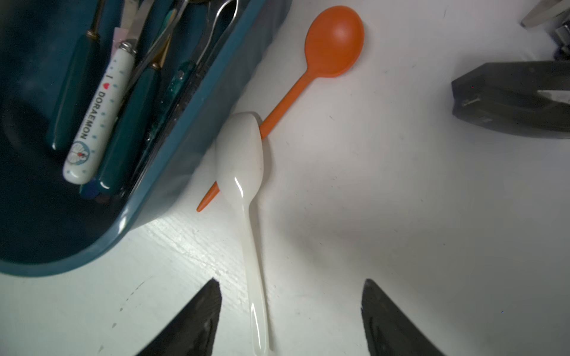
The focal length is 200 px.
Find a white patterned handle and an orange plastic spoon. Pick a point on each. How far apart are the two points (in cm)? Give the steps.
White patterned handle: at (86, 153), depth ≈ 11.9 cm
Orange plastic spoon: at (335, 36), depth ≈ 14.1 cm
Offset across the image ≈ 17.4 cm
Depth offset = 14.1 − 11.9 = 2.2 cm
Total distance = √(offset across the image² + depth offset²) = √(17.4² + 2.2²) = 17.5 cm
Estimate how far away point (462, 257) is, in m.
0.16
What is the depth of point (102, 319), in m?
0.15
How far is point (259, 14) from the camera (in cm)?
9.4
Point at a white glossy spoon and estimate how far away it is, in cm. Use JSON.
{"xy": [238, 141], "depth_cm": 13.8}
